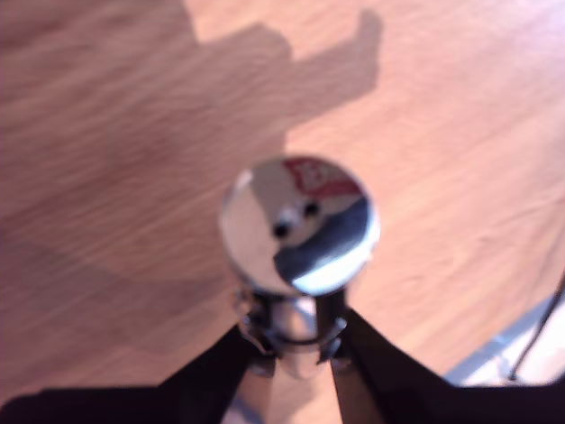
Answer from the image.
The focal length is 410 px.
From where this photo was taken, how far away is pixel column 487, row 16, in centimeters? 13.7
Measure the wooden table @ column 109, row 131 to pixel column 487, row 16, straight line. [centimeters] 12.5
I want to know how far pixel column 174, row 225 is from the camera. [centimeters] 12.6
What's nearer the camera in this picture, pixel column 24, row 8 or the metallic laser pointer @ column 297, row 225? metallic laser pointer @ column 297, row 225
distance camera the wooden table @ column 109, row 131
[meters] 0.106
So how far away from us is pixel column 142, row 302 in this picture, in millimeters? 135
